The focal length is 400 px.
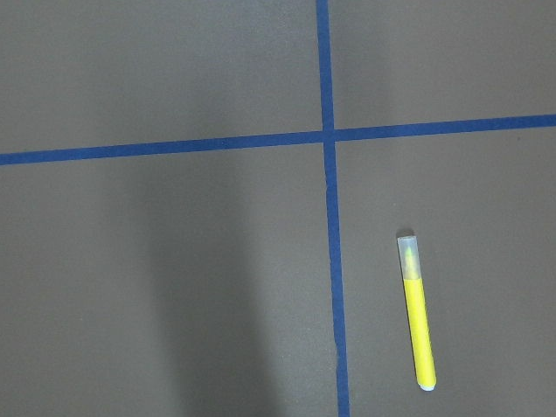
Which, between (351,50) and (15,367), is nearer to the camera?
(351,50)

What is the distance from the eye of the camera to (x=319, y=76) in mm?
345

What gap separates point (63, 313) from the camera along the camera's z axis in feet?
1.204

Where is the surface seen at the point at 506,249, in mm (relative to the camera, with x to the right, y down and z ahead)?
(197, 36, 348)

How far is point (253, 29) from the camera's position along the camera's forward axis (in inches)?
13.60

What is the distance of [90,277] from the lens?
0.364m

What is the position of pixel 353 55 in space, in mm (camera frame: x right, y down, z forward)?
(64, -130, 343)

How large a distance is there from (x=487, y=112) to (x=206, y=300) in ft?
0.959

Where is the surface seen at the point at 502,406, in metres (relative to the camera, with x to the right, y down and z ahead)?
(0.199, 0.175, 0.356)

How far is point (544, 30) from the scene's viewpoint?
336 mm

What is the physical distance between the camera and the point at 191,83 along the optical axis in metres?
0.350

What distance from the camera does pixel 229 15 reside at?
0.346 metres

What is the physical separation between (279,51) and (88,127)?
18.0 centimetres

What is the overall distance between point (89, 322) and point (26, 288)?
65 millimetres

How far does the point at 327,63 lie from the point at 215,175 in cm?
13.6

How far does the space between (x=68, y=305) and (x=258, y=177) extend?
209mm

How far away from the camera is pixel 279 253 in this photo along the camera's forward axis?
1.168 feet

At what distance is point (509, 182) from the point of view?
1.130ft

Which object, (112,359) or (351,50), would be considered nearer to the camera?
(351,50)

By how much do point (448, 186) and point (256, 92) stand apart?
0.184m

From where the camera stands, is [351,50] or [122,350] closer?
[351,50]
